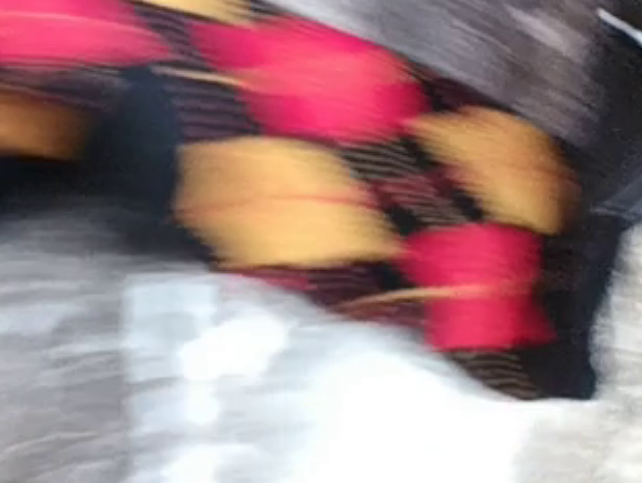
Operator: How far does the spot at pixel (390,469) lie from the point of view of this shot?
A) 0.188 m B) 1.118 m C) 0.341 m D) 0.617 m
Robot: A)
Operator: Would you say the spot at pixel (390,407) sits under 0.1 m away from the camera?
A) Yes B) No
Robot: B)
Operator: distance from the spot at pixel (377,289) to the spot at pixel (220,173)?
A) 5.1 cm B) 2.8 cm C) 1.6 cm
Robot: A)
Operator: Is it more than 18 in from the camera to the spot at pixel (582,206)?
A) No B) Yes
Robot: A)
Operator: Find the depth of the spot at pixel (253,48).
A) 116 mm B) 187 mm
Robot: B)
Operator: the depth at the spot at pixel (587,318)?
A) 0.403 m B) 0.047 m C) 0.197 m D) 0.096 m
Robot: C)
